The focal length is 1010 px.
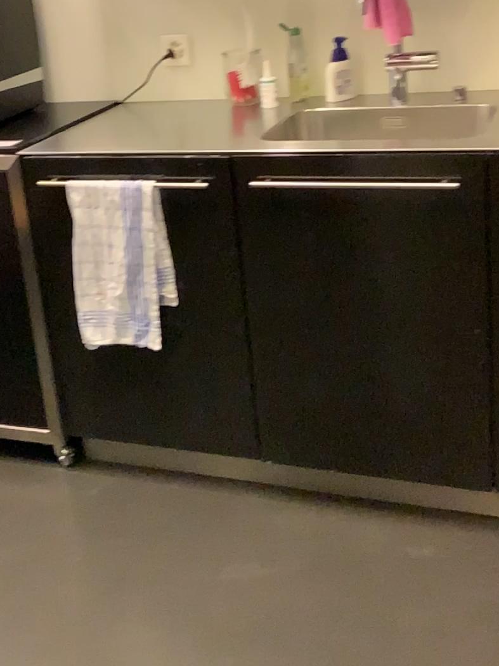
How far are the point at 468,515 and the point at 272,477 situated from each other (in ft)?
1.55

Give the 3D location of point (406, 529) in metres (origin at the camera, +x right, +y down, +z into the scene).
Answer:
(0.36, 0.45, 2.42)

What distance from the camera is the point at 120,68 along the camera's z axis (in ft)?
9.50

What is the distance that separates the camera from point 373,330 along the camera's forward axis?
2304mm

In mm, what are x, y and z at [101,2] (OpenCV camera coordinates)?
(-426, -957, 2827)

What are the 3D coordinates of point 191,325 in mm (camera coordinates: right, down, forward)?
(-139, -18, 2449)

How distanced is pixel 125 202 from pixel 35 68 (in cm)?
86

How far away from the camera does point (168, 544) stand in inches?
95.7

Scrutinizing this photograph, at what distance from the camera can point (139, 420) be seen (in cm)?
264

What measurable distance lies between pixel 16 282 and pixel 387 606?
1.19 metres

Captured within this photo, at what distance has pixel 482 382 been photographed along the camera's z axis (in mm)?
2264

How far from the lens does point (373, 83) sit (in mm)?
2647

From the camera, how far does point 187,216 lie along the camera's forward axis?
7.65ft

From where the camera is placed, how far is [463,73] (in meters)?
2.59

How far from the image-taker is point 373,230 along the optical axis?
220cm
